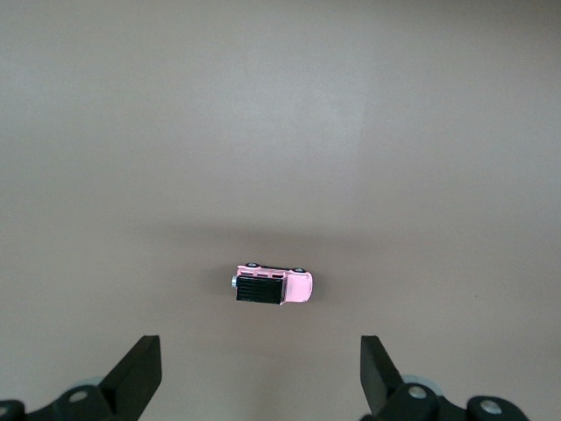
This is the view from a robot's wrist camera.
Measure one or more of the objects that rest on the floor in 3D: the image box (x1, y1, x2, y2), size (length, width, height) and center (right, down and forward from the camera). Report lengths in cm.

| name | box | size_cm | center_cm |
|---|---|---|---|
| pink toy car | [231, 262, 313, 304] | [12.6, 5.5, 5.1] | [-1.2, 11.8, 56.1] |

